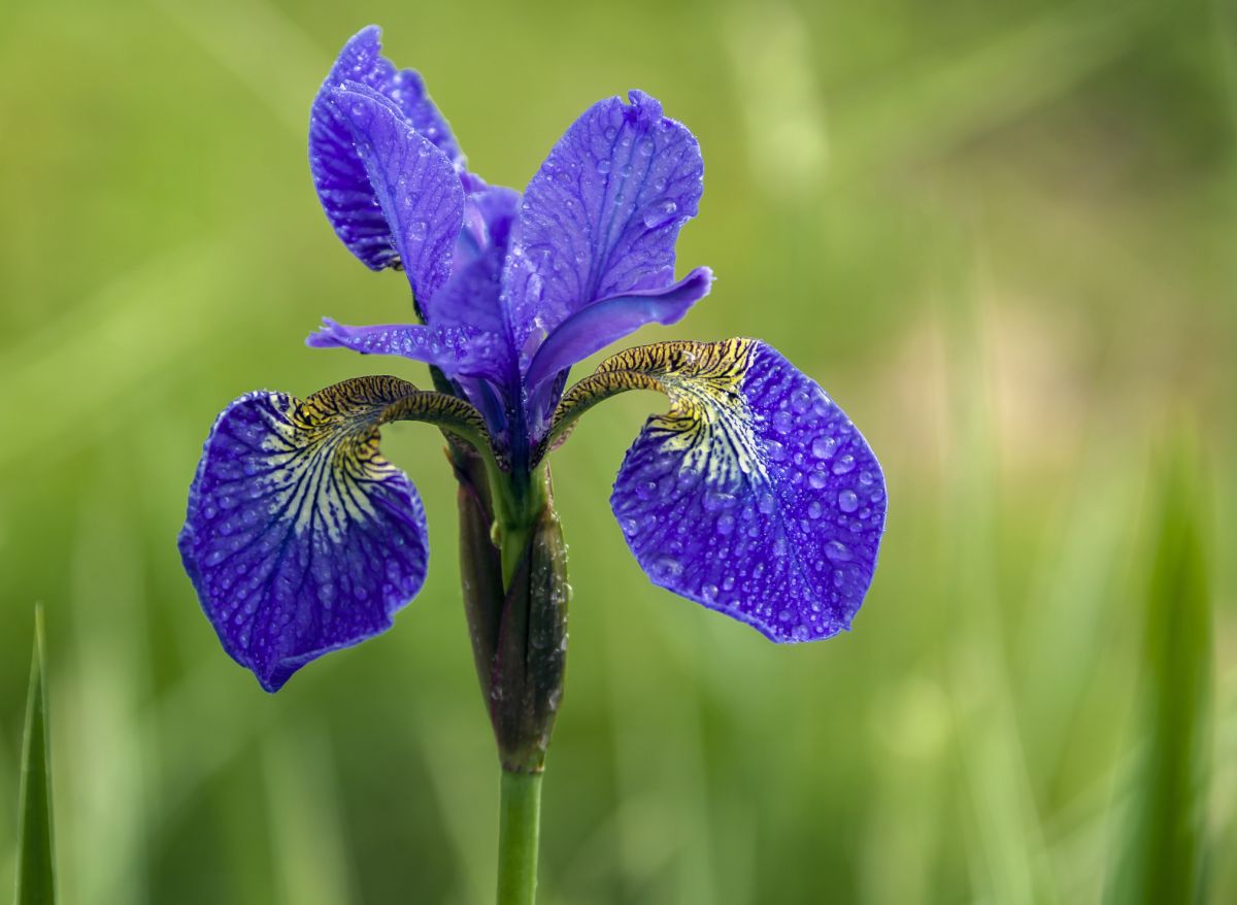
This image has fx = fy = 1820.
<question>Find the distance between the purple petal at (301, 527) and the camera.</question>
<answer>Relative to the camera, the purple petal at (301, 527) sits at a depth of 19.3 cm.</answer>
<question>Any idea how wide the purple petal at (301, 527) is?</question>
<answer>The purple petal at (301, 527) is approximately 2.5 cm in width.</answer>
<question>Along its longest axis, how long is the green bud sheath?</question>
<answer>At its longest, the green bud sheath measures roughly 3.4 cm.</answer>
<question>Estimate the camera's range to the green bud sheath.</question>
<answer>From where the picture was taken, the green bud sheath is about 18.8 cm away.</answer>
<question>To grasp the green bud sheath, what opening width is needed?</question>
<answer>The true width of the green bud sheath is 1.0 cm.</answer>
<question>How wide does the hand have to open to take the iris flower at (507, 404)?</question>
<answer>Measured across, the iris flower at (507, 404) comes to 7.2 cm.</answer>
